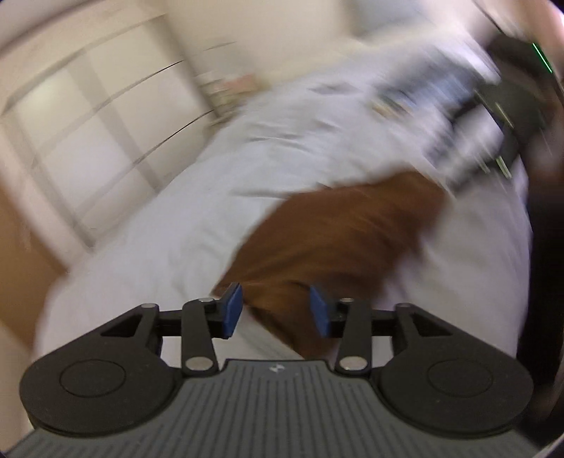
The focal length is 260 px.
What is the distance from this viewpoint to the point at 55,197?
60.50 inches

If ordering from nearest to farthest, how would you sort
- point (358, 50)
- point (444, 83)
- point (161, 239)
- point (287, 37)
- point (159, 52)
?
point (444, 83)
point (161, 239)
point (358, 50)
point (287, 37)
point (159, 52)

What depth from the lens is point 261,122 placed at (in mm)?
1031

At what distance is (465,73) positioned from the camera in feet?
1.576

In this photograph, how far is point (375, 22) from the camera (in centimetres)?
102.1

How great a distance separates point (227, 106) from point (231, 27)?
2.629ft

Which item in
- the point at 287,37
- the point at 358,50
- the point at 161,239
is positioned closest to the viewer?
the point at 161,239

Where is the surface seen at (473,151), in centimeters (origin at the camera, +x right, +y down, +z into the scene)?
(31.1, -11.7, 31.9)

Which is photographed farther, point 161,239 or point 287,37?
point 287,37

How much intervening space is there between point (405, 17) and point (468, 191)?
126.6cm

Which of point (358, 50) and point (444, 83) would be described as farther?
point (358, 50)

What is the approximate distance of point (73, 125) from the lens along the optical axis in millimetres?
1559

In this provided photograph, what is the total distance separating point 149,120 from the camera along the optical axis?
2.006 metres

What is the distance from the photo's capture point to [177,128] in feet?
7.172

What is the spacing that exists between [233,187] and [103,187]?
1683 mm

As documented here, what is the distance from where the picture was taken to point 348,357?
6.3cm

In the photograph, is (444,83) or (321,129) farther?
(321,129)

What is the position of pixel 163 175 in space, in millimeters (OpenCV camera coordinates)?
(-989, -437, 2150)

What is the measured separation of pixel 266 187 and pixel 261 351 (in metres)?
0.439

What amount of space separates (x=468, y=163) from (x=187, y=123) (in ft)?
7.831

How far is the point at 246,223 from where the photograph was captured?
0.540 m

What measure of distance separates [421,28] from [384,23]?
0.670 feet

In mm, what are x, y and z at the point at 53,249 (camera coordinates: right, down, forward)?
(-1778, 191, 1547)
